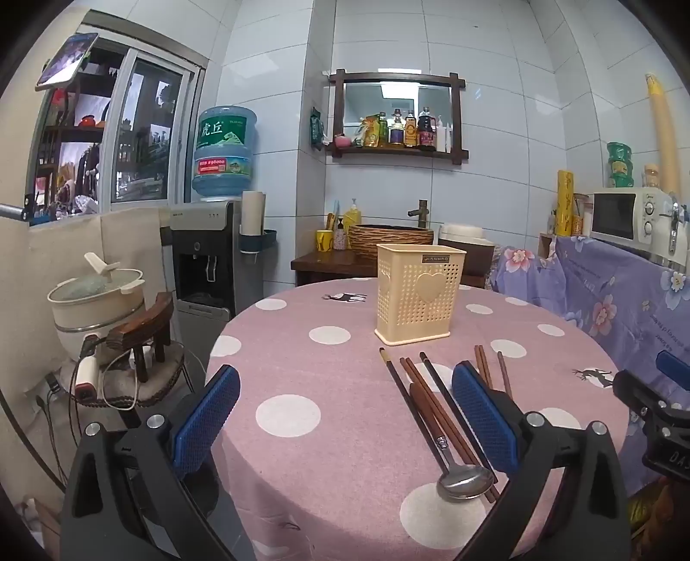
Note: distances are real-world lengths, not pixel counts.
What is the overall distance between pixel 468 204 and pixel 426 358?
121.3 centimetres

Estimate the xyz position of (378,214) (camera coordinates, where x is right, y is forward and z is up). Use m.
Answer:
(0.179, 1.407, 0.412)

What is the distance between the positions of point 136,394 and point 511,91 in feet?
6.81

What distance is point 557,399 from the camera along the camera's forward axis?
0.820ft

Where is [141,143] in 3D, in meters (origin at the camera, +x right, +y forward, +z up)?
(-0.887, 0.753, 0.632)

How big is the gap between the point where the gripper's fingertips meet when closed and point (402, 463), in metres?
0.15

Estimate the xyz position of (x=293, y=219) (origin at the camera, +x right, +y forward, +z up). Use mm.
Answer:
(-228, 1100, 302)

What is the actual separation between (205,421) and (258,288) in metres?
1.15

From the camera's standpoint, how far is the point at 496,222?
4.191ft

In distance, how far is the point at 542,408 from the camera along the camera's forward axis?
24.2 cm

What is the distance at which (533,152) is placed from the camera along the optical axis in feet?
3.59

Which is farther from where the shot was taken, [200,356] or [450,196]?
[450,196]

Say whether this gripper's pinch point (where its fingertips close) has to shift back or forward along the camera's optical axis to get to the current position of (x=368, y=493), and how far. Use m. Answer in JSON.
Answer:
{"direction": "forward", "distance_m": 0.037}

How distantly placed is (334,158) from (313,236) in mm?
481

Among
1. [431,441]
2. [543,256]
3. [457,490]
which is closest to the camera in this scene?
[457,490]

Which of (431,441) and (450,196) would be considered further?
(450,196)

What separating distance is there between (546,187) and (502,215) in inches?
14.46

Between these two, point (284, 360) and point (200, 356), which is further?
point (200, 356)

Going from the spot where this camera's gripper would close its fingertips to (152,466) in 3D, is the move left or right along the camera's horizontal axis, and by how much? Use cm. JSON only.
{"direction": "left", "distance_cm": 5.1}

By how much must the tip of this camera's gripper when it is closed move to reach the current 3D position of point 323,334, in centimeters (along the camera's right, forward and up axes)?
(-3.8, 32.1, -4.3)

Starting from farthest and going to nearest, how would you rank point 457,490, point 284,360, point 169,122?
1. point 169,122
2. point 284,360
3. point 457,490

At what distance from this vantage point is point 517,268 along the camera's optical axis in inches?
34.45

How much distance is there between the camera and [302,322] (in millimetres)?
497

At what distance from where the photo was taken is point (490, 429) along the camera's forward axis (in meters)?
0.07

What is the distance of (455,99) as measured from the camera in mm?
1094

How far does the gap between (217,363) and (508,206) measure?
1.53m

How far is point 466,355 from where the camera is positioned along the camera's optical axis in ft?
1.26
